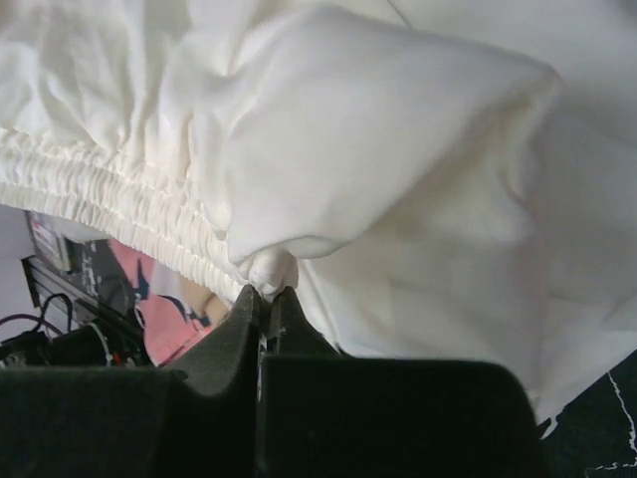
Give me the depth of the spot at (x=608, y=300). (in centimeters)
16.3 cm
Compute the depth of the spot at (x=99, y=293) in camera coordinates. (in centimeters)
53.7 cm
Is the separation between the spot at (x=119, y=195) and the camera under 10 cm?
no
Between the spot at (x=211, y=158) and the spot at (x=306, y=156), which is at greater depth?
the spot at (x=211, y=158)
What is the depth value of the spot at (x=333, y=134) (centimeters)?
13.1 cm
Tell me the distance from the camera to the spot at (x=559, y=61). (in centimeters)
15.6 cm
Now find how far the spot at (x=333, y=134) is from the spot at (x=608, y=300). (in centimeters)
11.9 cm
